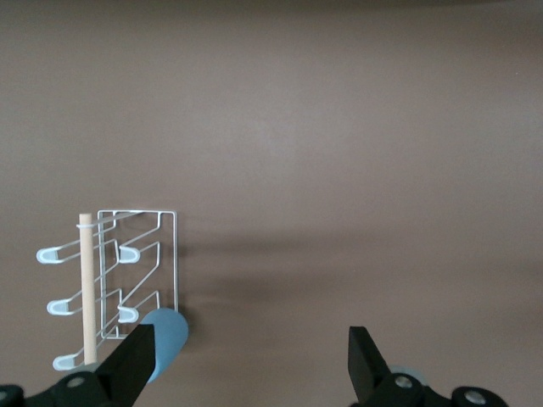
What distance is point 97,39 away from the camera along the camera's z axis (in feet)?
1.742

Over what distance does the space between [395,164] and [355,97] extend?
13.1 centimetres

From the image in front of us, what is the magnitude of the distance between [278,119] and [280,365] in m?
0.434

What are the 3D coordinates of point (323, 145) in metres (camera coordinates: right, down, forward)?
(0.083, -0.104, 0.553)

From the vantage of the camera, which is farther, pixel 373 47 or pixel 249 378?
pixel 249 378

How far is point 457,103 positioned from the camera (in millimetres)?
549

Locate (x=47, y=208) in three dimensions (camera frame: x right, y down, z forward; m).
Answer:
(-0.388, 0.002, 0.557)

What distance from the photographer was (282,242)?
569mm

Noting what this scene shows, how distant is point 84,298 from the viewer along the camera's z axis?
1.319ft

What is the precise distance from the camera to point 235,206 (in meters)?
0.562

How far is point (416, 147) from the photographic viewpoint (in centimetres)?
55.6

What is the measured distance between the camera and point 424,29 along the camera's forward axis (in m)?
0.536

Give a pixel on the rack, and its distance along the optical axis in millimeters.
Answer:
(140,271), 570 millimeters

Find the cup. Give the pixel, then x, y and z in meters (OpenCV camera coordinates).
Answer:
[163,340], at (-0.163, 0.196, 0.480)

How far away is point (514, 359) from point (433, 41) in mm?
583

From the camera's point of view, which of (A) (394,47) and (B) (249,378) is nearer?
(A) (394,47)

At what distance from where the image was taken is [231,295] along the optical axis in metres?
0.577

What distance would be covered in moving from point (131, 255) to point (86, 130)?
266 mm
